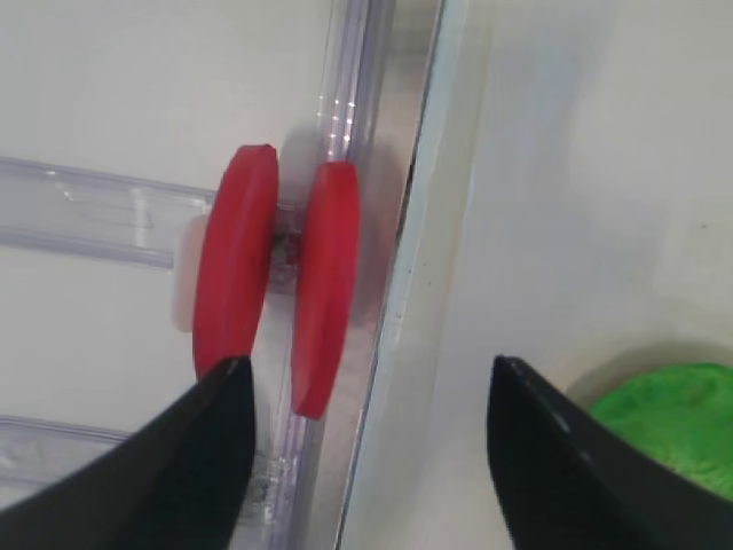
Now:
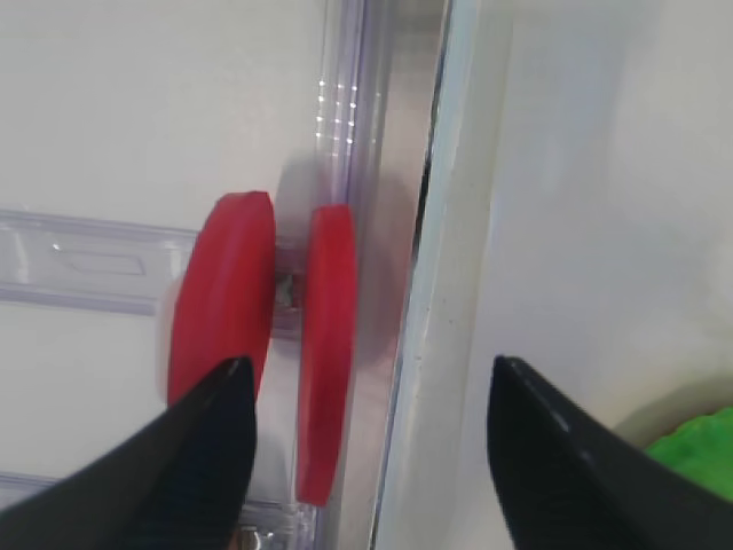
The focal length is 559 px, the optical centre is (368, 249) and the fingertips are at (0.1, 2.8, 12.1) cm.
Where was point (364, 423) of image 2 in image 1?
[348, 375]
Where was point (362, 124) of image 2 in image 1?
[360, 101]
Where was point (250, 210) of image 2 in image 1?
[263, 163]
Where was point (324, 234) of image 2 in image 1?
[329, 189]
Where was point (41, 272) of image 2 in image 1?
[52, 220]
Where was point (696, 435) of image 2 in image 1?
[639, 391]
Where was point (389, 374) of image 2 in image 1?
[374, 328]
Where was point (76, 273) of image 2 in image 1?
[85, 222]
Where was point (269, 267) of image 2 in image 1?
[272, 224]
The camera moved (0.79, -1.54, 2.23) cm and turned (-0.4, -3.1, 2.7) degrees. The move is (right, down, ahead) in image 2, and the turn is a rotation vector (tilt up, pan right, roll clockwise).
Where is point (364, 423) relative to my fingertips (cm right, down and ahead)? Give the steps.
In image 1: (348, 375)
Lens distortion: small
With the camera's turn undone = (348, 375) rotated by (0.4, 3.1, -2.7) degrees = (384, 371)
Disparity in y = 371 − 423 = -52 px
Pixels from centre = 371 − 249 = 122 px
Depth = (focal length × move down − pixels from centre × move ahead) ÷ disparity = (559 × (-1.54) − 122 × 2.23) ÷ (-52) = (-860.86 − 272.06) ÷ (-52) = -1132.92 ÷ (-52) = 21.8 cm
Right of the camera = (x − centre x) × depth ÷ focal length = (364 − 368) × 21.8 ÷ 559 = -0.2 cm
Down from the camera = (y − centre y) × depth ÷ focal length = (423 − 249) × 21.8 ÷ 559 = 6.8 cm
Offset = (right, down, depth) − fingertips = (-0.2, 6.8, 21.8) − (0.1, 2.8, 12.1) = (-0.3, 4.0, 9.7) cm
Between the fingers? no
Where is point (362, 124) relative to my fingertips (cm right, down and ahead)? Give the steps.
In image 1: (360, 101)
Lens distortion: small
With the camera's turn undone = (360, 101) rotated by (0.4, 3.1, -2.7) degrees = (383, 97)
Disparity in y = 97 − 124 = -27 px
Pixels from centre = 97 − 249 = -152 px
Depth = (focal length × move down − pixels from centre × move ahead) ÷ disparity = (559 × (-1.54) − (-152) × 2.23) ÷ (-27) = (-860.86 − (-338.96)) ÷ (-27) = -521.9 ÷ (-27) = 19.3 cm
Right of the camera = (x − centre x) × depth ÷ focal length = (362 − 368) × 19.3 ÷ 559 = -0.2 cm
Down from the camera = (y − centre y) × depth ÷ focal length = (124 − 249) × 19.3 ÷ 559 = -4.3 cm
Offset = (right, down, depth) − fingertips = (-0.2, -4.3, 19.3) − (0.1, 2.8, 12.1) = (-0.3, -7.1, 7.2) cm
Between the fingers? no
